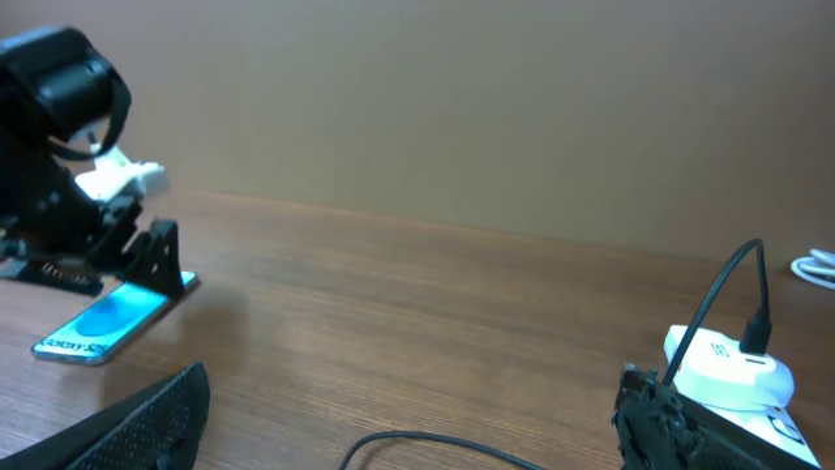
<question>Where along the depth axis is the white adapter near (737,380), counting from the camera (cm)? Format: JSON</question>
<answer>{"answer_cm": 28.6}</answer>
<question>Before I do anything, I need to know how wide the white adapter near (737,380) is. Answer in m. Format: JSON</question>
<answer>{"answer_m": 0.042}</answer>
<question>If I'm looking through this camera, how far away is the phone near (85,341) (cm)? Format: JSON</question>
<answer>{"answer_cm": 36.9}</answer>
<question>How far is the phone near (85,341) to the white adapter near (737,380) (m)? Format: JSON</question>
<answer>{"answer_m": 0.517}</answer>
